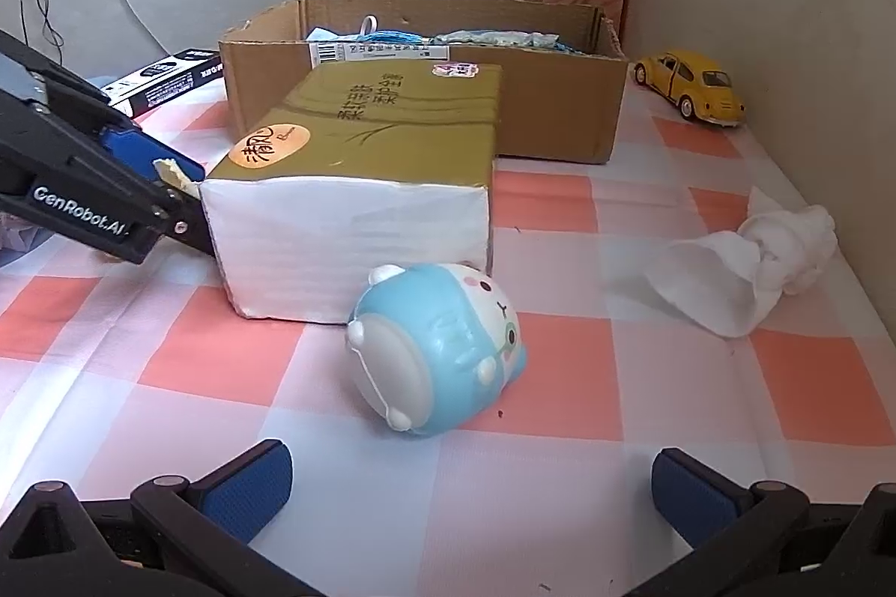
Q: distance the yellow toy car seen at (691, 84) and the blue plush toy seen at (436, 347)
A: 0.336 m
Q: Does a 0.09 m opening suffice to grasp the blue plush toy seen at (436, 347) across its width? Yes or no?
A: yes
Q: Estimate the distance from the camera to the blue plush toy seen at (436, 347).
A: 0.137 m
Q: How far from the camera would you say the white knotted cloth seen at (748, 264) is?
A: 0.191 m
